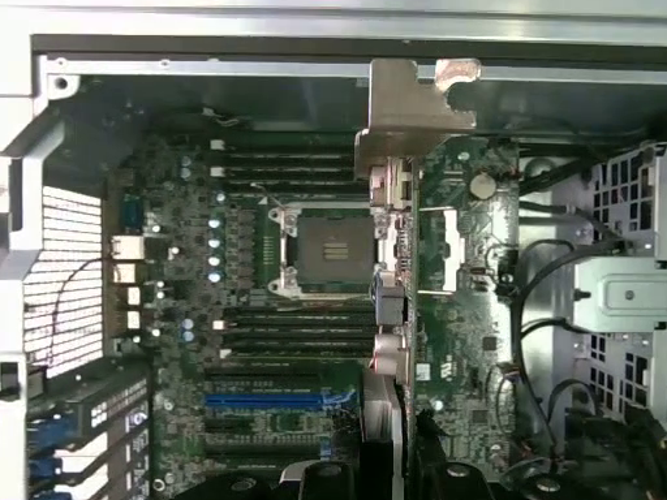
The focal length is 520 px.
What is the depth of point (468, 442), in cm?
40.4
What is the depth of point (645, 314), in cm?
32.5
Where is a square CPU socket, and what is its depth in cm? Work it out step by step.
Location: (334, 246)
Endpoints: (297, 250), (374, 250)
Span in pixels = 374 - 297 = 77 px
Actual span ≈ 5.9 cm
Distance = focal length · actual span / span in pixels = 520 · 5.9 / 77 = 39.8 cm
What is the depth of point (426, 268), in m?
0.40
